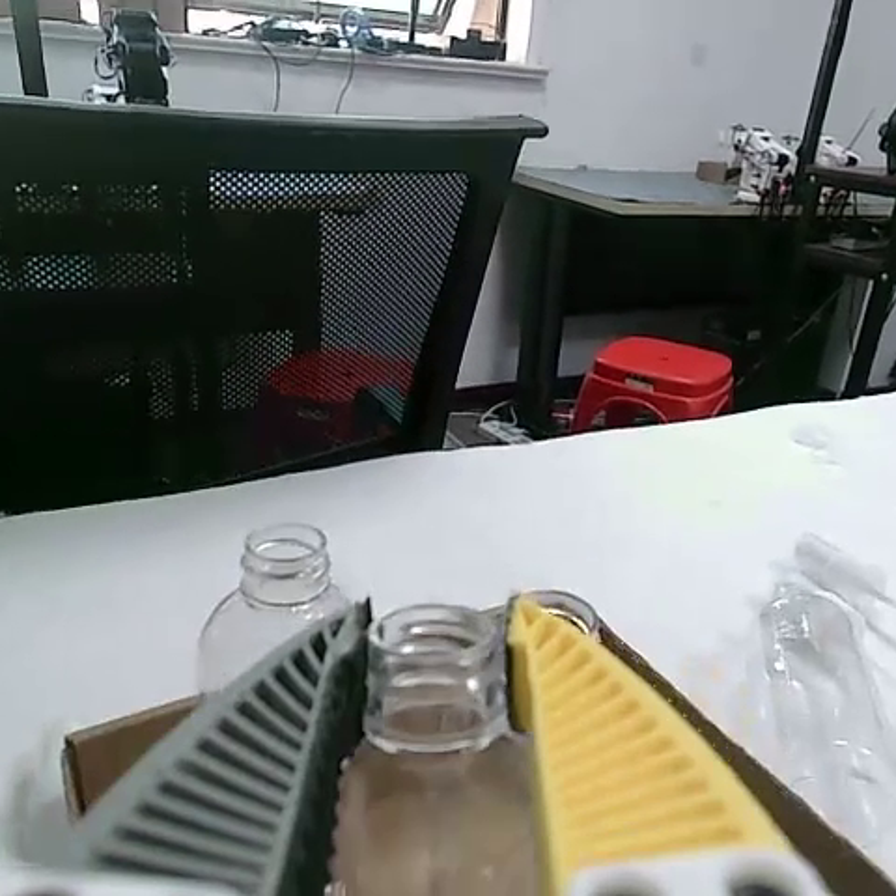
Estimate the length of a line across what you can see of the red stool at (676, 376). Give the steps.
True size ≈ 30.0 cm
Edge pixels: (580, 387), (730, 370)
Size in the image = sqrt((730 - 580)^2 + (387 - 370)^2) = 151 px
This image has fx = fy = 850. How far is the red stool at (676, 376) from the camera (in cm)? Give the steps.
Depth = focal length * true size / size in the image = 850 * 30.0 / 151 = 168.9 cm
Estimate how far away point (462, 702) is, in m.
0.120
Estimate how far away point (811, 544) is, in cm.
42.0
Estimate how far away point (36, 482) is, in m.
0.503
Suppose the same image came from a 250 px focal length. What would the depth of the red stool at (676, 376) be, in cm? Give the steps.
Depth = focal length * true size / size in the image = 250 * 30.0 / 151 = 49.7 cm
